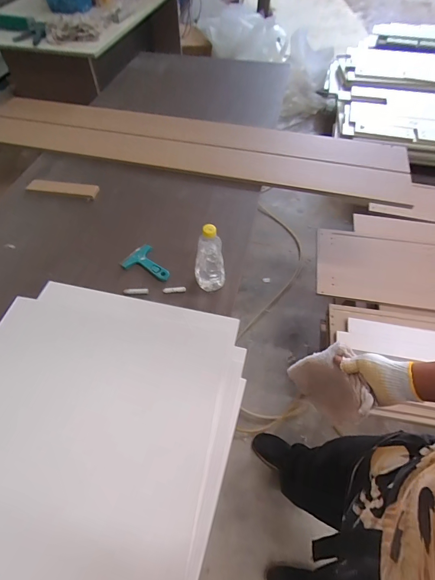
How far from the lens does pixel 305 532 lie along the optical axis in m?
1.007

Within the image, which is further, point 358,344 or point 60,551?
point 358,344

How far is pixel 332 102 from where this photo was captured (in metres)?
2.388

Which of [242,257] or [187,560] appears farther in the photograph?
[242,257]

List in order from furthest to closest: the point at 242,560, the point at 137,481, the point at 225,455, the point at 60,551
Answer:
the point at 242,560 > the point at 225,455 > the point at 137,481 > the point at 60,551

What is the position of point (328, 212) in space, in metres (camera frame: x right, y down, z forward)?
(0.618, -0.429, 1.797)

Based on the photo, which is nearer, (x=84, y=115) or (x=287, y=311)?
(x=84, y=115)

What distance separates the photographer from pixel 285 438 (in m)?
1.185

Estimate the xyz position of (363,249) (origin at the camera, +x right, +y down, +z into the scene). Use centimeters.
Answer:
(56.7, -15.8, 125.5)

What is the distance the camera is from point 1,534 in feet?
1.406

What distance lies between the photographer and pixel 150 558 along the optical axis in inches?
18.31

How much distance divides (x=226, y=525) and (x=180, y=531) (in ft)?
2.212

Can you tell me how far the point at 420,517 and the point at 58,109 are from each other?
156.4cm

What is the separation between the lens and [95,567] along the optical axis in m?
0.441

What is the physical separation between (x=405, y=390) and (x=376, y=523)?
199mm

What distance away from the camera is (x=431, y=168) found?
190.7 cm

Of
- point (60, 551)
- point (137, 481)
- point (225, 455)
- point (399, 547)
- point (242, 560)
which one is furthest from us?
point (242, 560)

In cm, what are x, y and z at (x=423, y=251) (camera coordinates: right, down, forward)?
(79.2, -14.7, 124.9)

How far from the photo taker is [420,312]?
3.627 feet

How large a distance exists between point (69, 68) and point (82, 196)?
83.4 cm

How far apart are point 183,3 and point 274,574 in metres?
2.936

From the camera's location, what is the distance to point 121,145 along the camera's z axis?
1223 millimetres

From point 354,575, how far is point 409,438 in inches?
8.42
